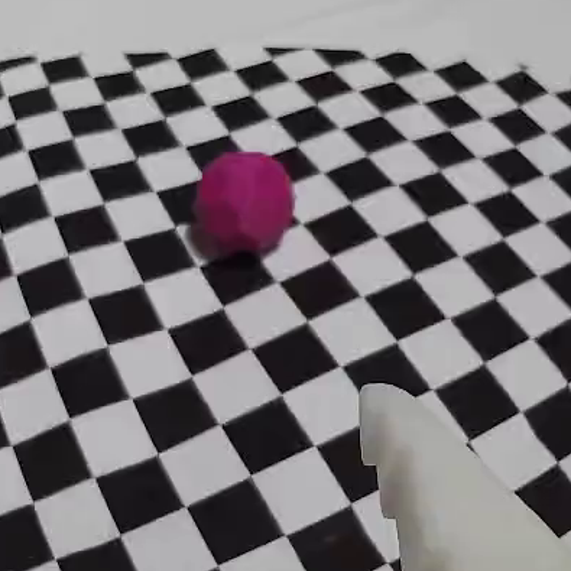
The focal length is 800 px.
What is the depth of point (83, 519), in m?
0.20
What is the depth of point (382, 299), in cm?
25.6
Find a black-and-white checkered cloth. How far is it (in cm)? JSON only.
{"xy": [136, 402], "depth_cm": 23.0}
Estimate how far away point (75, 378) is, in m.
0.23
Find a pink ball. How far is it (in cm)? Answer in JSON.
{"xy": [245, 200], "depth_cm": 25.0}
